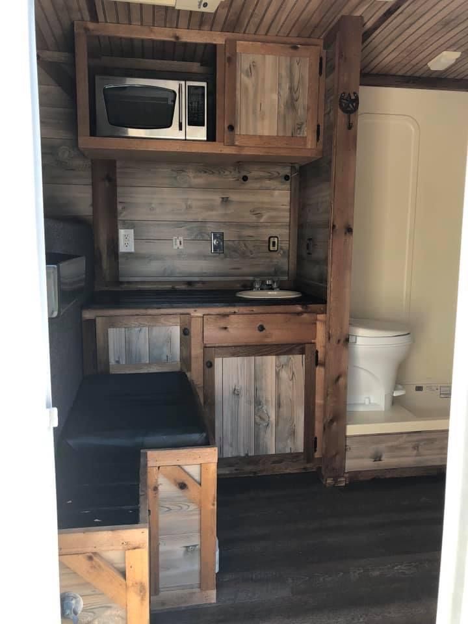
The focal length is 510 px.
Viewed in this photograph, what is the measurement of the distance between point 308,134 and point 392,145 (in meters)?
0.73

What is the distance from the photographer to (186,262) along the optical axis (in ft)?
10.1

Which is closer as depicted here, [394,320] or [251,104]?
[251,104]

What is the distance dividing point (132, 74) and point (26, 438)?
96.5 inches

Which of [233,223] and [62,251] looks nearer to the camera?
[62,251]

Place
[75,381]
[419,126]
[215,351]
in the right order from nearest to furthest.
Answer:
[75,381] < [215,351] < [419,126]

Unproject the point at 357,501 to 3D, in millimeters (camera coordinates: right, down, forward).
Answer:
(597, 918, 2484)

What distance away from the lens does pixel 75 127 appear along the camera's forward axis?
2842 millimetres

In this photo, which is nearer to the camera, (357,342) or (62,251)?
(62,251)

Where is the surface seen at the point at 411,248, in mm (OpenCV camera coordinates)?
(1096, -391, 3162)

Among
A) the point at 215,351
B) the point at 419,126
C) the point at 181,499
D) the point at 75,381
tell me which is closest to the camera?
the point at 181,499

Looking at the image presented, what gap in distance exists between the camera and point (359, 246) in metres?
3.09

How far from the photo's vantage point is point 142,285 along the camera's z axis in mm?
3027

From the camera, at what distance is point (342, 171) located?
2445 mm

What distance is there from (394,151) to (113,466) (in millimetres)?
2422

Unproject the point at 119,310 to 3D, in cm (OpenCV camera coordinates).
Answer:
(-54, -1, 243)

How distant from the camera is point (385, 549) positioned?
211 cm

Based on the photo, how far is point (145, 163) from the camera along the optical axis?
2947mm

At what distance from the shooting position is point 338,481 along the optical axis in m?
2.65

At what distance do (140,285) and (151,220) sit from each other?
386mm

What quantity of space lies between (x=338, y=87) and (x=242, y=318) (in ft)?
3.88

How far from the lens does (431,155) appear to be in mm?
3094

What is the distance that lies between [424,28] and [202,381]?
1987 millimetres
